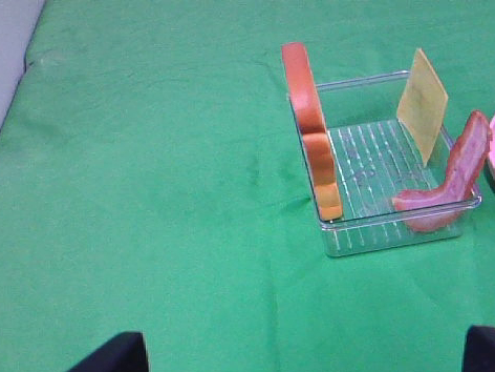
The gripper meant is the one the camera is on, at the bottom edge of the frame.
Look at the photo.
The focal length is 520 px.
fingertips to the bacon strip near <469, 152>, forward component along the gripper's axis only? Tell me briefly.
The bacon strip near <469, 152>: 31.7 centimetres.
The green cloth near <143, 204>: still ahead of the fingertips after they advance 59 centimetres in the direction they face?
No
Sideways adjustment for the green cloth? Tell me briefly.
15.1 centimetres to the left, roughly.
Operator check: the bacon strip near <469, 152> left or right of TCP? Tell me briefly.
Hmm, right.
